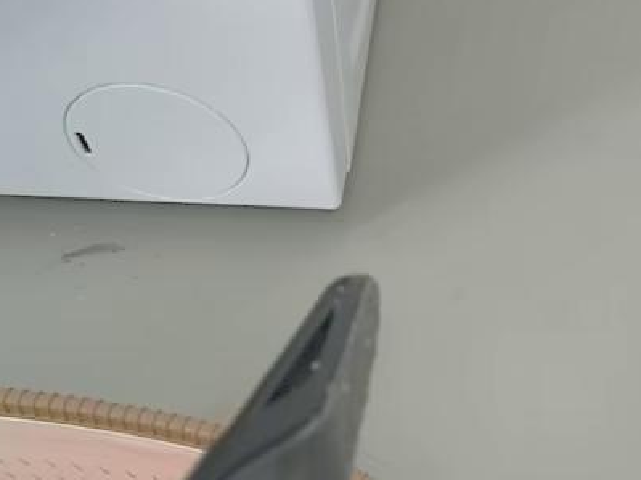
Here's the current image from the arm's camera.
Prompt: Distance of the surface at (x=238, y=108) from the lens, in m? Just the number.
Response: 0.545

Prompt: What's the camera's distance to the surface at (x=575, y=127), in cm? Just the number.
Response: 70.3

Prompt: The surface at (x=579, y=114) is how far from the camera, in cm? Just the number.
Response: 71.0

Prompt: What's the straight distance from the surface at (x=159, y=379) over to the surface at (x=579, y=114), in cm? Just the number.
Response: 42.1

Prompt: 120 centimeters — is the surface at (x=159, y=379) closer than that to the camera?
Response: Yes

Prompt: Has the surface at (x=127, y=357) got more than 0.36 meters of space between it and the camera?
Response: Yes

